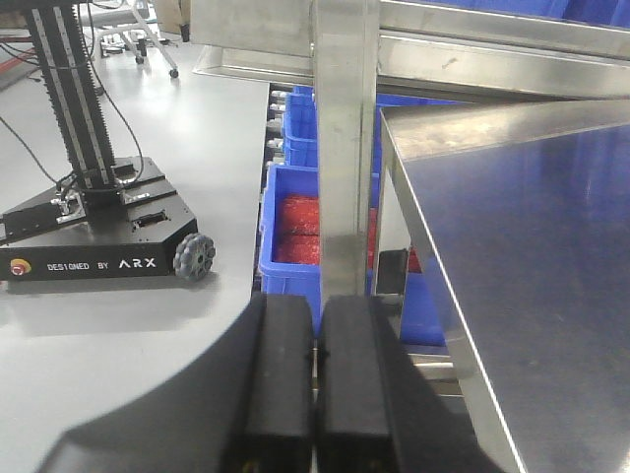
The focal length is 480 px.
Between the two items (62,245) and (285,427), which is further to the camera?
(62,245)

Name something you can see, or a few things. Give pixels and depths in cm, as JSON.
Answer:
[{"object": "steel upright post", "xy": [346, 148], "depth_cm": 53.2}]

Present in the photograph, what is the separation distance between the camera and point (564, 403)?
0.733 ft

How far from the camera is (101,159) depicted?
146.3cm

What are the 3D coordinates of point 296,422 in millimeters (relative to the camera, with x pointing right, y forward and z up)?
(-1, 76, -32)

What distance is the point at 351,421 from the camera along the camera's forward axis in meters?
0.07

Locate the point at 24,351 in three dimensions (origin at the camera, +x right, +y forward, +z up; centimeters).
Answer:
(-69.1, 122.7, -34.2)

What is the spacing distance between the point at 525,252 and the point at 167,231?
1271 millimetres

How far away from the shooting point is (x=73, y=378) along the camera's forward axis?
1163 millimetres

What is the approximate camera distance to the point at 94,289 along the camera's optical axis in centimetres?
151.7

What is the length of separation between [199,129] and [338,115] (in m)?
2.11

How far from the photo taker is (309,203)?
1.10 m

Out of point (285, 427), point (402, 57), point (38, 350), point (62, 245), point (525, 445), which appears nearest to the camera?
point (285, 427)

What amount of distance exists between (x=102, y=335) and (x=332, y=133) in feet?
3.23

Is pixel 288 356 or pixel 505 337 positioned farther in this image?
pixel 505 337

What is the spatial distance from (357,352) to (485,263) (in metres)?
0.25

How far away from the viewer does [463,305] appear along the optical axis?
0.28 meters

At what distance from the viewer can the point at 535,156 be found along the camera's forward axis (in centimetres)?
44.7
